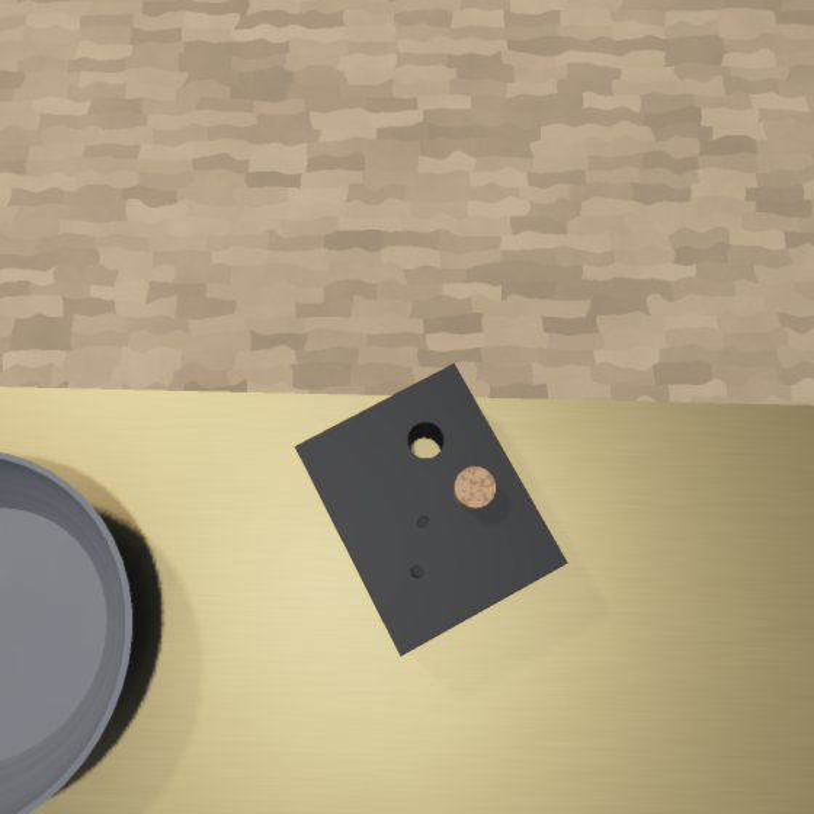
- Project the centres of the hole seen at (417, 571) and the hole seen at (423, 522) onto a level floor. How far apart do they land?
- about 18 mm
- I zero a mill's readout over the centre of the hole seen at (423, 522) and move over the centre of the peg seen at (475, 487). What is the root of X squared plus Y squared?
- about 22 mm
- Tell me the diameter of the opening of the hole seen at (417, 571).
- about 5 mm
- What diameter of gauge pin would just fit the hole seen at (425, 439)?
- about 14 mm
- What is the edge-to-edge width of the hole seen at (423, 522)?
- about 5 mm
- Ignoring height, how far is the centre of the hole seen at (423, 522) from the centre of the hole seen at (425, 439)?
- about 31 mm
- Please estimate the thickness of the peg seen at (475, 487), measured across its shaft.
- about 15 mm
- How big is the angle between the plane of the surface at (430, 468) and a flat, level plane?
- about 0°
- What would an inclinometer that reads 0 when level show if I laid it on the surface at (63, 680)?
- about 0°
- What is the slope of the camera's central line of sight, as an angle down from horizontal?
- about 78°
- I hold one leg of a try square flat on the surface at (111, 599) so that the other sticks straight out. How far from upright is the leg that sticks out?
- about 51°
